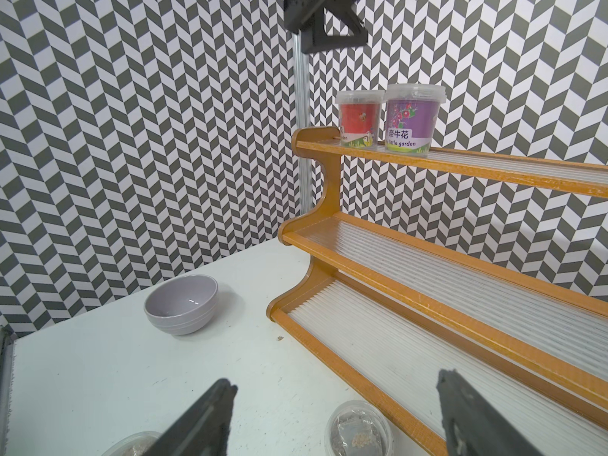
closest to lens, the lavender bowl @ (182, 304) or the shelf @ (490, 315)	The shelf
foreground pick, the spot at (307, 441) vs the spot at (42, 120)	The spot at (307, 441)
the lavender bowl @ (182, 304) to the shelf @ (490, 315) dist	500 mm
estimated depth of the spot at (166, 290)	500 mm
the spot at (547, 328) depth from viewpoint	246 mm
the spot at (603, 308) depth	258 mm
